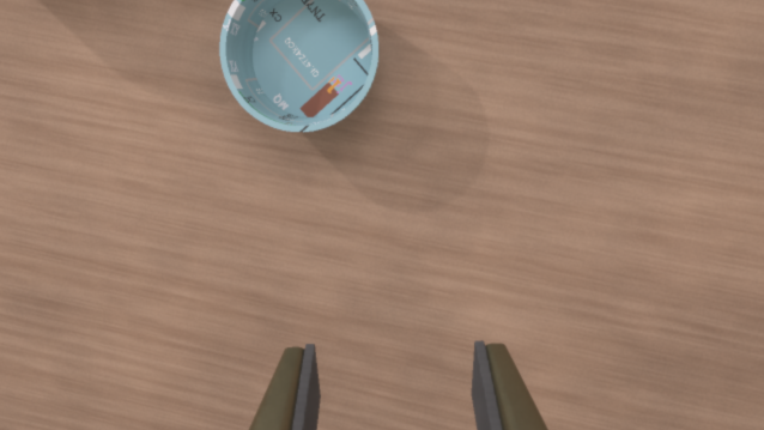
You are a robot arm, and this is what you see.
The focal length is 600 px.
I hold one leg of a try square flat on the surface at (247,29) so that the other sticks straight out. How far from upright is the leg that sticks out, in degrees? approximately 80 deg
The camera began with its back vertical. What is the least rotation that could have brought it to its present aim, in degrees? approximately 79 deg
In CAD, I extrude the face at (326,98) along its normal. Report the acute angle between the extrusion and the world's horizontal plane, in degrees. approximately 90 deg
